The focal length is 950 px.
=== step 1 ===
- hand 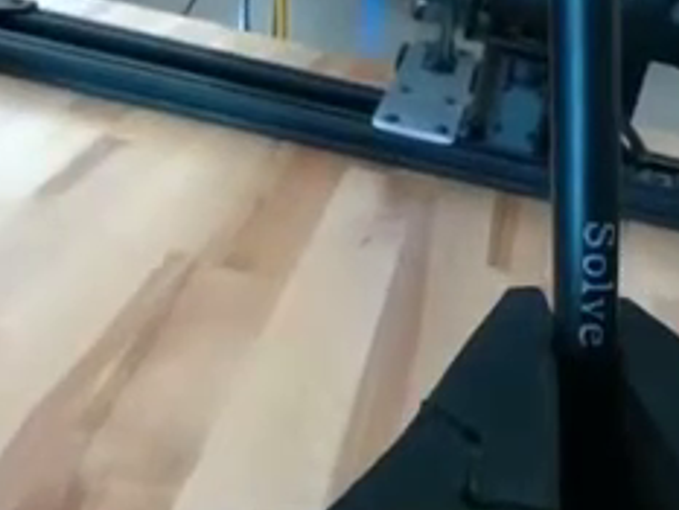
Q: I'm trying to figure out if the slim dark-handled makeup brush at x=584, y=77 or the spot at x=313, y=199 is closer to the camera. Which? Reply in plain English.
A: Weighing the slim dark-handled makeup brush at x=584, y=77 against the spot at x=313, y=199 for camera distance, the nearer is the slim dark-handled makeup brush at x=584, y=77.
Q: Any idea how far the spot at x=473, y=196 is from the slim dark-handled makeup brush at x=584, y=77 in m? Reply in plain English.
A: The actual distance between the spot at x=473, y=196 and the slim dark-handled makeup brush at x=584, y=77 is close to 0.454 m.
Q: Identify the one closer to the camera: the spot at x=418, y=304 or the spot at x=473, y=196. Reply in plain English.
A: In this photo, of the spot at x=418, y=304 and the spot at x=473, y=196, the one closer to the camera is the spot at x=418, y=304.
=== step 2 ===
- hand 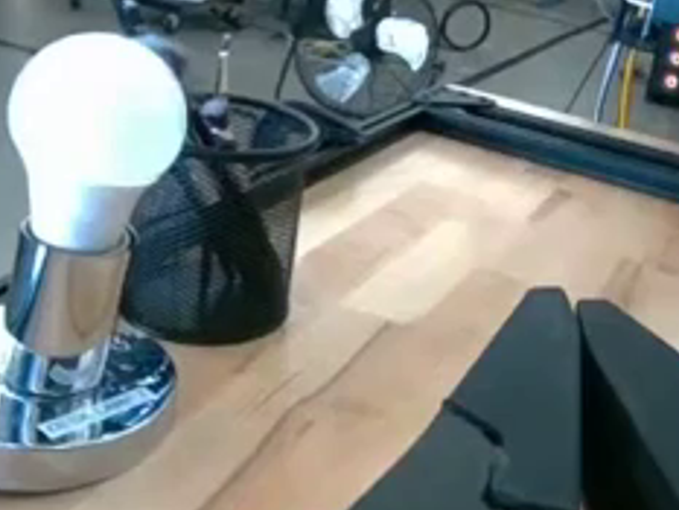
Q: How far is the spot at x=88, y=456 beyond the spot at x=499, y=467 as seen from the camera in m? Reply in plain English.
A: Compared with the spot at x=499, y=467, the spot at x=88, y=456 is farther from the lens by 0.251 m.
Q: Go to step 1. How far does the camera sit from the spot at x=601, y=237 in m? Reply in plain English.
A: Seen from the camera, the spot at x=601, y=237 lies at a depth of 0.091 m.
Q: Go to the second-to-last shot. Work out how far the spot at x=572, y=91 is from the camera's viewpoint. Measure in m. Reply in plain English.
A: Along the camera's viewing axis, the spot at x=572, y=91 is 0.090 m out.
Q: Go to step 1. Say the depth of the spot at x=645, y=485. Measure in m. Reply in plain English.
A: From the lens, the spot at x=645, y=485 is about 0.075 m away.
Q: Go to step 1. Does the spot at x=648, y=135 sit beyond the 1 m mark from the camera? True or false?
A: False.
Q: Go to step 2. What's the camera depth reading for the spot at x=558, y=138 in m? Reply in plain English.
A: The distance between the lens and the spot at x=558, y=138 is 0.595 m.
